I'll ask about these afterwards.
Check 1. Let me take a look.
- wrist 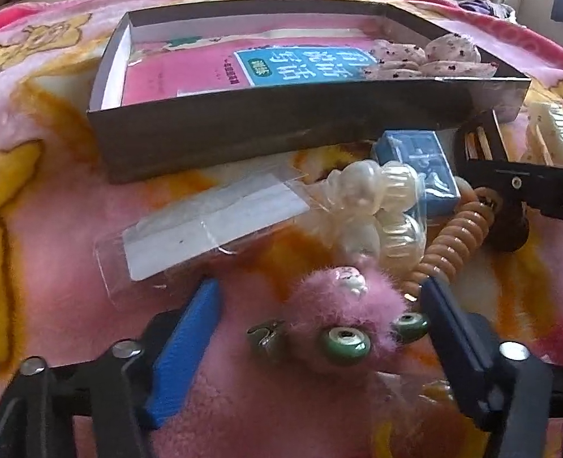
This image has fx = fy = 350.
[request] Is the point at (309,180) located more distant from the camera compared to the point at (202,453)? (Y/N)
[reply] Y
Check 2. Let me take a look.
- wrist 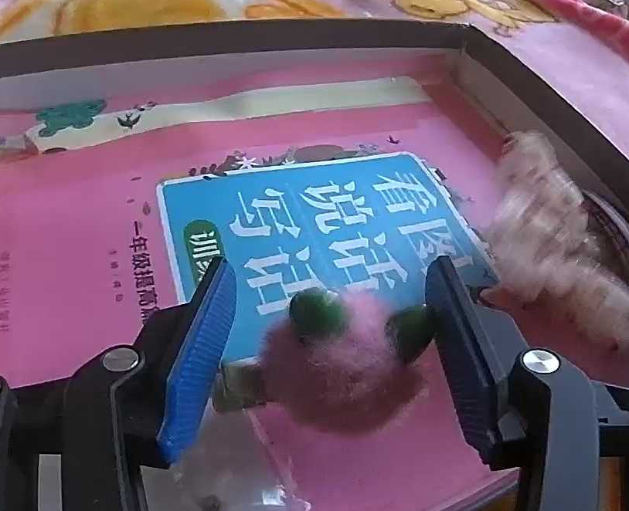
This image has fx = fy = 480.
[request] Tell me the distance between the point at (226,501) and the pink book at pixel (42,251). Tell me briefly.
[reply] Close to 11.0 centimeters.
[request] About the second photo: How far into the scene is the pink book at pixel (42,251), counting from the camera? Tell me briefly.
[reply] The pink book at pixel (42,251) sits about 15.8 centimeters away.
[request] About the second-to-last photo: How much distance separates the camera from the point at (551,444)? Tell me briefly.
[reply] 8.1 centimeters.
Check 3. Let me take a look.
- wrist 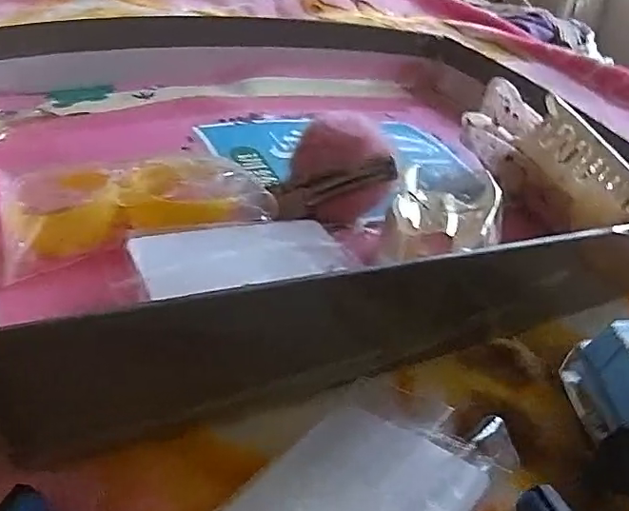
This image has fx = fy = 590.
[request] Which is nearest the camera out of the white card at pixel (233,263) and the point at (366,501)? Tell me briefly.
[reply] The point at (366,501), I think.
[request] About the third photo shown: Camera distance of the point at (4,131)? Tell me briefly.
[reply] About 22.7 centimeters from the camera.
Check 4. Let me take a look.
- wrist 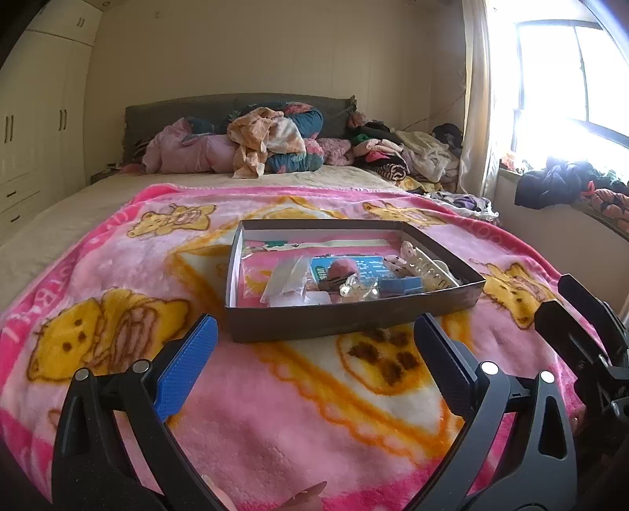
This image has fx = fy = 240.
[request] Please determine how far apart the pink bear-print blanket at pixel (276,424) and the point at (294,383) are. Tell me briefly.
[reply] Around 4.0 centimeters.
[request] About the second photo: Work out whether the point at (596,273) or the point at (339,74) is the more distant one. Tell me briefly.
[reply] Looks like the point at (339,74).
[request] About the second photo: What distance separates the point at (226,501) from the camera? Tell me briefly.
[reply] Depth: 11.2 centimeters.
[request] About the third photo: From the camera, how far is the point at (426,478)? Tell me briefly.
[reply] It's 10.9 centimeters away.
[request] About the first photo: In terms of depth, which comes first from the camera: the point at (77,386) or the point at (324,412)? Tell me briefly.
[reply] Should be the point at (77,386).
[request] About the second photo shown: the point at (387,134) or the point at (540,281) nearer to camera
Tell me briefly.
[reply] The point at (540,281), by the look of it.
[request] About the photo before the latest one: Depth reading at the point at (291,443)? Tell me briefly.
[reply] About 12.9 centimeters.
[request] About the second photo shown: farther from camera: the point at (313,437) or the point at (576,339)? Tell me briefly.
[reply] Farther: the point at (576,339)
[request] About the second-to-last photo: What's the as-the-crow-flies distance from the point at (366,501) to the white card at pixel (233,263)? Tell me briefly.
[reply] roughly 7.6 centimeters
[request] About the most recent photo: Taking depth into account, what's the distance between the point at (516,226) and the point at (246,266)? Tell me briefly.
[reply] My estimate is 185.3 centimeters.
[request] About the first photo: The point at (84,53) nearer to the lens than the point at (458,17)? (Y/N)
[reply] Y
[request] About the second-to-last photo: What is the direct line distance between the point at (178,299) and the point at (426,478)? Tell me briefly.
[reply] Roughly 6.0 centimeters.
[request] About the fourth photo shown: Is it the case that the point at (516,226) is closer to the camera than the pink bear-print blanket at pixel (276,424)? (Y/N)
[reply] N
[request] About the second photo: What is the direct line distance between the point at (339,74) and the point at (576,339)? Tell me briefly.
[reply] About 18.8 centimeters.
